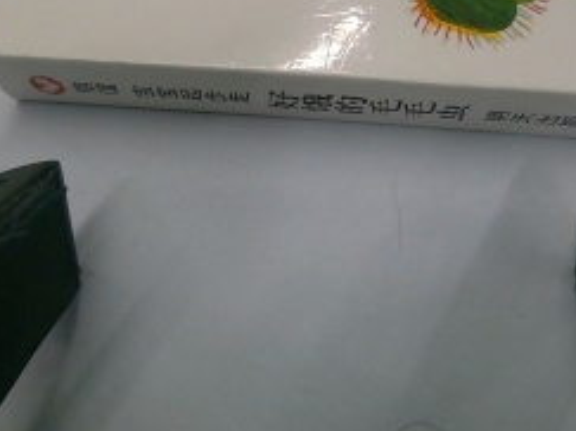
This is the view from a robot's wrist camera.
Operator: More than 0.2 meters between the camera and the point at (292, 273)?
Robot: No
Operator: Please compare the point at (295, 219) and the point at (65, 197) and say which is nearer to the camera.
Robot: The point at (65, 197)
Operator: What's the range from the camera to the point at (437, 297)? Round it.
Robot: 0.10 meters
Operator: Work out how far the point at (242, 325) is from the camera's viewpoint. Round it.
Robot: 0.10 meters
